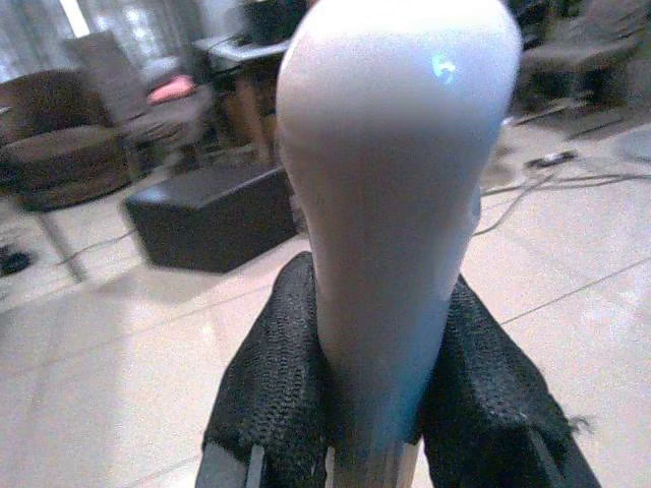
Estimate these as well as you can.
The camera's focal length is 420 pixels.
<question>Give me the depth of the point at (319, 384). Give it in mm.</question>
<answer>60 mm.</answer>
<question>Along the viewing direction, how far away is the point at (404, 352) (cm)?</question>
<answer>5.9 cm.</answer>
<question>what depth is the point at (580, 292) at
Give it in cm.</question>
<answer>112.0 cm.</answer>
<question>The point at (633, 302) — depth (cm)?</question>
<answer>106.3 cm.</answer>
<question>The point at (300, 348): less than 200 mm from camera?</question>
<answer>Yes.</answer>
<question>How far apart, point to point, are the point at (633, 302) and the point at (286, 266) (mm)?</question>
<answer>1271 mm.</answer>
